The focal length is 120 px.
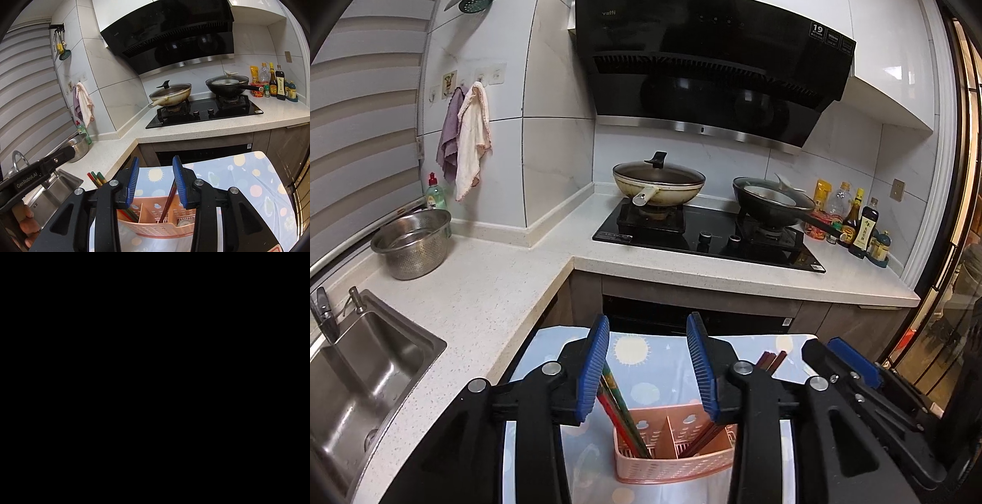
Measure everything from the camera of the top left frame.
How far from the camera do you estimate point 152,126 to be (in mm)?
767

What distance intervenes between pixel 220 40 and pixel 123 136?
99.9 centimetres

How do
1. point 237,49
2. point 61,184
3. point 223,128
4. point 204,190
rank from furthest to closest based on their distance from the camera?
point 237,49 → point 61,184 → point 223,128 → point 204,190

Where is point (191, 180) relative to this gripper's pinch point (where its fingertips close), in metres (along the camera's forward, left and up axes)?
(-0.045, -0.026, -0.002)

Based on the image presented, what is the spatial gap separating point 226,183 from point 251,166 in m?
0.123

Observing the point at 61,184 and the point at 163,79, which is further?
the point at 163,79

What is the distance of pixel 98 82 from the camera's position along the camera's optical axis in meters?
0.646

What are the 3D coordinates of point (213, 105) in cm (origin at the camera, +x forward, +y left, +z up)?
(77.5, -41.0, 17.7)

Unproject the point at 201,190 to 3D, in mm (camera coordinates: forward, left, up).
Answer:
(68, -31, -40)

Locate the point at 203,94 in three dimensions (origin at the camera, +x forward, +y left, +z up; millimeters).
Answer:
(980, -424, 318)

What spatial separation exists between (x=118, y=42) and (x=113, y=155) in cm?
76.5

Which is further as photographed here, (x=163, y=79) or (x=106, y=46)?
(x=163, y=79)

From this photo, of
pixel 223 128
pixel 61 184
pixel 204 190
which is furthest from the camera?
pixel 61 184

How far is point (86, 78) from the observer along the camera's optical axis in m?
0.633

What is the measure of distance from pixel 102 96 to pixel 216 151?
73.9 cm

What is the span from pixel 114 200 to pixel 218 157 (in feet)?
2.193

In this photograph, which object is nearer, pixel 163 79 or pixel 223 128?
pixel 223 128

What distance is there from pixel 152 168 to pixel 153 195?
11.9cm

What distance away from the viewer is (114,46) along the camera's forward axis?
2.258 ft

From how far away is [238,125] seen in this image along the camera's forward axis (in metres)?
0.477

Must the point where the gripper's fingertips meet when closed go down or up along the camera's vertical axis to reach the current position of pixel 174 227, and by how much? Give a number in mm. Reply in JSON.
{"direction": "down", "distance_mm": 157}

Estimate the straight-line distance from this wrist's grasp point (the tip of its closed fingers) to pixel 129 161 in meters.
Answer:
0.546

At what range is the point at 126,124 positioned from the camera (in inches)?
33.44

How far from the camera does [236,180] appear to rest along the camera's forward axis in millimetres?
313

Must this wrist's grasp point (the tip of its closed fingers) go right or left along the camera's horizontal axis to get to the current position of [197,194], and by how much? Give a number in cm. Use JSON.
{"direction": "right", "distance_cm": 2.7}

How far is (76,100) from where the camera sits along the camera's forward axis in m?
0.692

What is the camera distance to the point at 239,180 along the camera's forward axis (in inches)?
12.05
